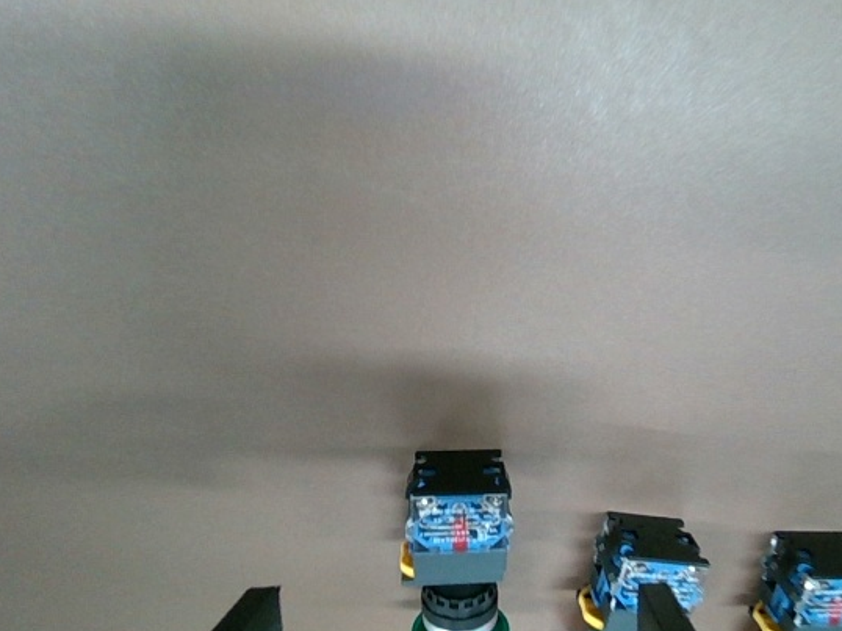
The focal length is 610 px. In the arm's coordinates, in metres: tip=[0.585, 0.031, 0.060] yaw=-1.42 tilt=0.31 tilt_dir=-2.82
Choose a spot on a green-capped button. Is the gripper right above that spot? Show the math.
Green-capped button: pixel (459, 575)
Going straight down, the gripper lands at: (458, 505)
Gap right in the picture ≈ 0.000 m
Gap up in the picture ≈ -0.028 m
Picture right, in the arm's axes = (cos(yaw), sin(yaw)) = (cos(-1.42), sin(-1.42)) = (0.150, -0.989)
Picture up, in the arm's axes = (-sin(yaw), cos(yaw)) = (0.989, 0.150)
Move = gap right * picture right + gap up * picture up = 0.000 * (0.150, -0.989) + (-0.028) * (0.989, 0.150) = (-0.028, -0.004) m
Goal = tip + move = (0.585, 0.031) + (-0.028, -0.004) = (0.557, 0.027) m
Distance to move = sqrt((-0.028)^2 + (-0.004)^2) = 0.028 m
Lined up (within 0.02 m)? 0.028 >= 0.02, so no
